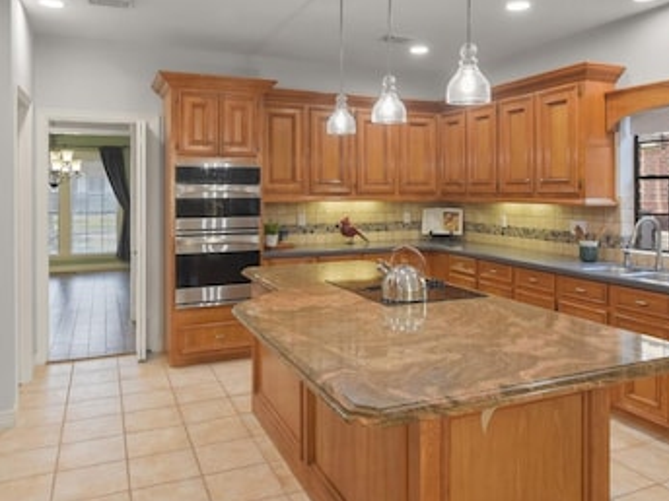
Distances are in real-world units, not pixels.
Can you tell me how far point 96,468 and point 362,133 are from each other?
3662 mm

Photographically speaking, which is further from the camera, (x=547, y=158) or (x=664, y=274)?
(x=547, y=158)

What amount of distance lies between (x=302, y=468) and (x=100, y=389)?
2.17 m

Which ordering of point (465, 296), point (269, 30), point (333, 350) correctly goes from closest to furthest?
point (333, 350)
point (465, 296)
point (269, 30)

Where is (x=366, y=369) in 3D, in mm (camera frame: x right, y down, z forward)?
(102, 357, 1803)

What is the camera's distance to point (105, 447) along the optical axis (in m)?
3.50

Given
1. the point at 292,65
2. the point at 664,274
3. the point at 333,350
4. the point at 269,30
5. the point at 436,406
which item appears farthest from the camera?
the point at 292,65

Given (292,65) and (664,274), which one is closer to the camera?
(664,274)

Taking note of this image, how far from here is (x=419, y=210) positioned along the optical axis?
630 cm

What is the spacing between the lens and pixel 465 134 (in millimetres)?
5577

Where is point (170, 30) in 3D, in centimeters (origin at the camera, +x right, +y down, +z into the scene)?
(-135, -183, 460)

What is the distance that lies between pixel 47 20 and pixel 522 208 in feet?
14.4

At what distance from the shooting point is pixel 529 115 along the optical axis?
15.6 ft

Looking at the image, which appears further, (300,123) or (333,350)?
(300,123)

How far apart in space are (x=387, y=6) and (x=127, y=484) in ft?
11.1

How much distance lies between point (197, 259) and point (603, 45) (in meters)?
3.76

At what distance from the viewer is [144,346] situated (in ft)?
16.9

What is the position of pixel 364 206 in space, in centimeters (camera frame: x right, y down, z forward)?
(33, -49, 604)

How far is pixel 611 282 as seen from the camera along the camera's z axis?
143 inches

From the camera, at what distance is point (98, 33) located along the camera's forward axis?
15.4 feet

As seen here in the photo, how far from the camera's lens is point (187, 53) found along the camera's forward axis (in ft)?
17.1

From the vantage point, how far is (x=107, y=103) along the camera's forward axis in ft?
16.3

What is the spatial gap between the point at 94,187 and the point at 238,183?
284 inches
